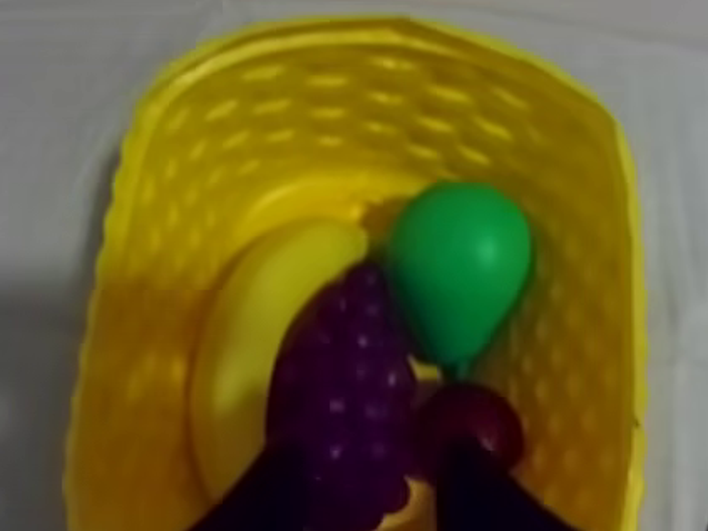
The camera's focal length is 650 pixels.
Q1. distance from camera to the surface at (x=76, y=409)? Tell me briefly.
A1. It's 20.6 centimetres away.

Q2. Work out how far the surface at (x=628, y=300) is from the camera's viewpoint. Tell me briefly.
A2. Maybe 22.8 centimetres.

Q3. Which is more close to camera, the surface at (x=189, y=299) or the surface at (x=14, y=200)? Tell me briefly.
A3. The surface at (x=189, y=299) is in front.

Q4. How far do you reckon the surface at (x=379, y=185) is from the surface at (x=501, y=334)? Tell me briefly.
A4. About 10.7 centimetres.

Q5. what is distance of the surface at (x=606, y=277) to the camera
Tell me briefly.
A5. That's 24.5 centimetres.

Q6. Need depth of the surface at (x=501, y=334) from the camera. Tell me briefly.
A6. That's 30.9 centimetres.

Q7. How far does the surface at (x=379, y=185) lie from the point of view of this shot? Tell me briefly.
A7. 35.4 centimetres from the camera.

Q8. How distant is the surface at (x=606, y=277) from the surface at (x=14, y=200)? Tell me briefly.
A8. I'd say 32.5 centimetres.

